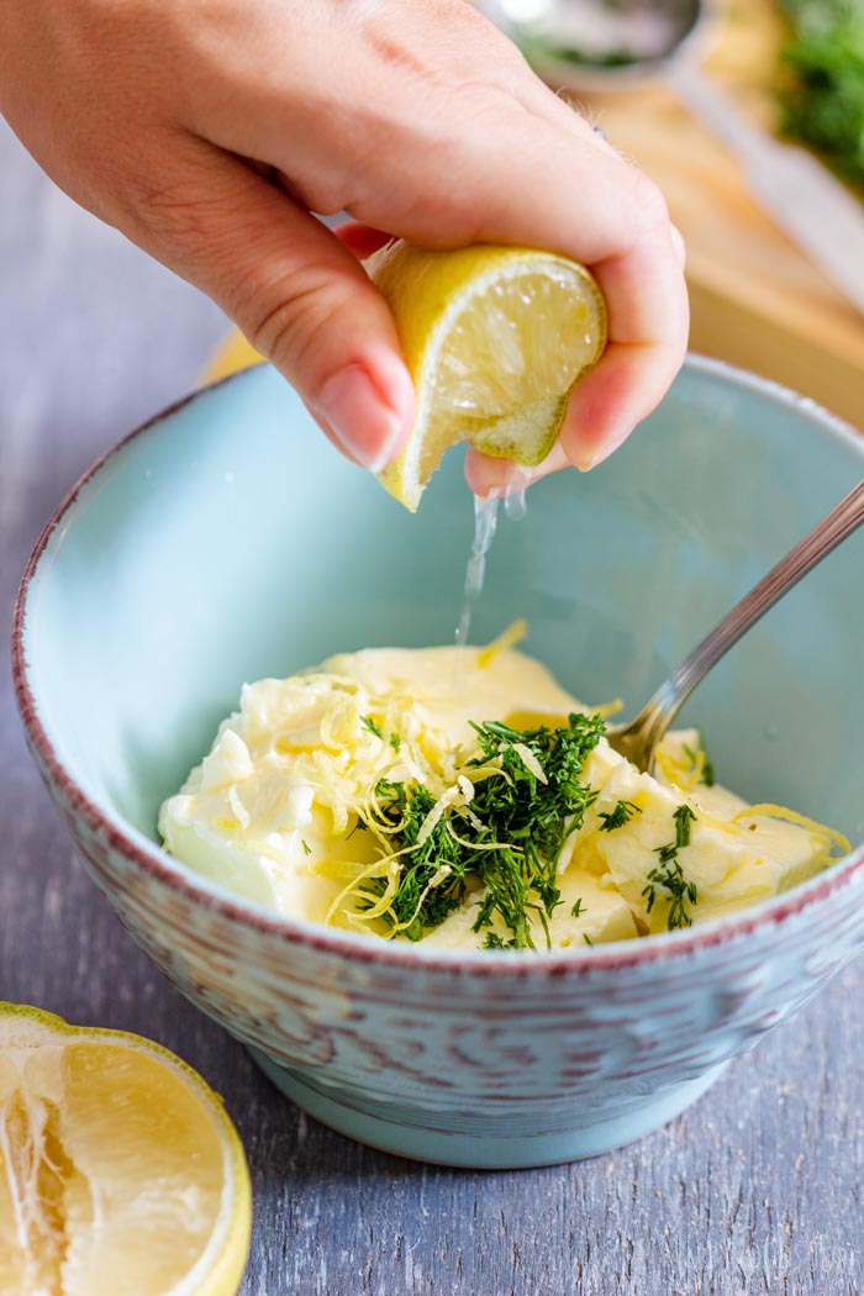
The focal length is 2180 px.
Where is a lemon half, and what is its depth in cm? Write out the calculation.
Pixel: (486, 351)
Endpoints: (414, 509), (525, 249)
Apparent size = sqrt((525 - 414)^2 + (509 - 249)^2) = 283 px
Real size: about 5.8 cm
Depth = focal length * real size / apparent size = 2180 * 5.8 / 283 = 44.7 cm
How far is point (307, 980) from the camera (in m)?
0.396
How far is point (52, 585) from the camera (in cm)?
46.7
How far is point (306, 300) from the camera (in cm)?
42.1
